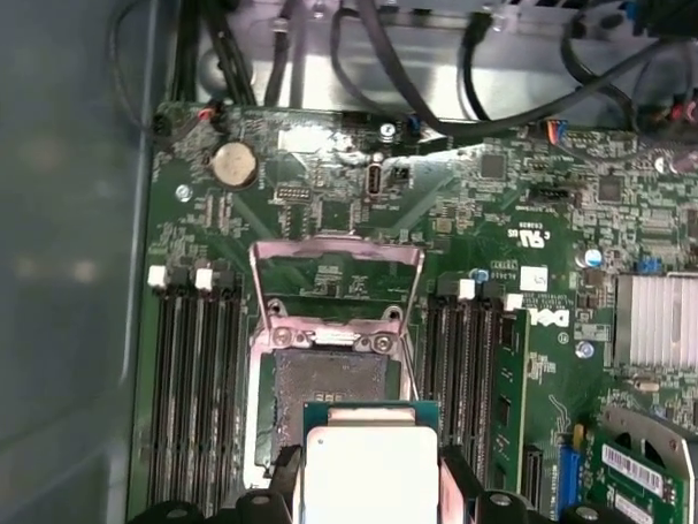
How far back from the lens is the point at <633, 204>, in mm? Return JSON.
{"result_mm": 225}
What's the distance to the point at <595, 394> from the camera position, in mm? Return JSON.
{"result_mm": 219}
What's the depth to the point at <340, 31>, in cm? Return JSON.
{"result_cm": 23.9}
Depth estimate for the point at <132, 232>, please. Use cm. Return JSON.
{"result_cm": 20.8}
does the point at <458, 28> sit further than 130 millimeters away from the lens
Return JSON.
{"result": true}
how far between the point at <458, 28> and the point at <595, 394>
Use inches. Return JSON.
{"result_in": 7.8}
